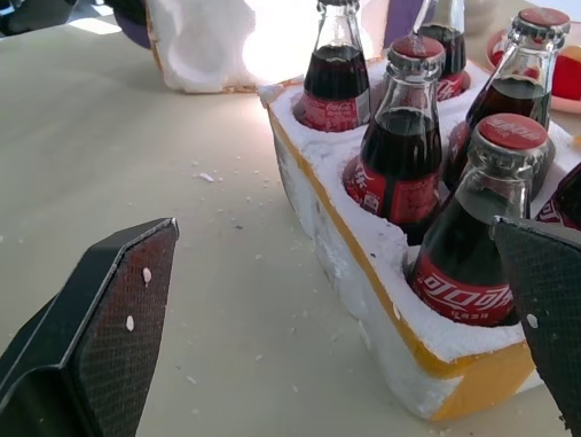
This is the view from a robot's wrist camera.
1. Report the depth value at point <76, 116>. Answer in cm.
54.2 cm
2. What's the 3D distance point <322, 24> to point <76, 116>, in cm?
37.7 cm
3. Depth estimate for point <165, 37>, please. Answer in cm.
48.3 cm
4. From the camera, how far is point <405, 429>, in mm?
276 mm
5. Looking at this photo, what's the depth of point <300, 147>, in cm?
30.6 cm
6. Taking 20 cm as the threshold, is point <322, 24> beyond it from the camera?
Yes
